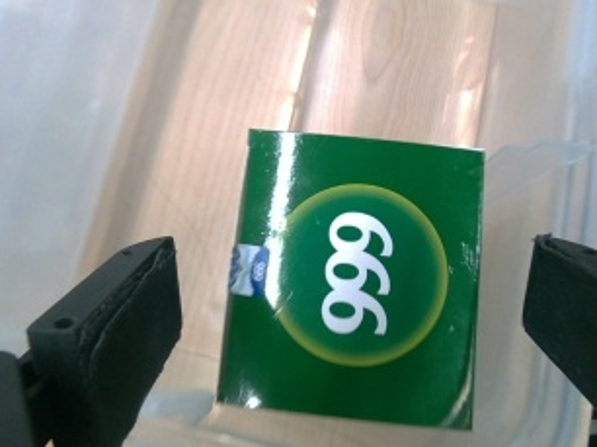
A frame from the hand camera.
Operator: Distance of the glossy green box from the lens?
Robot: 0.125 m
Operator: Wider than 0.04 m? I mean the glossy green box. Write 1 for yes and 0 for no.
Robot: 1
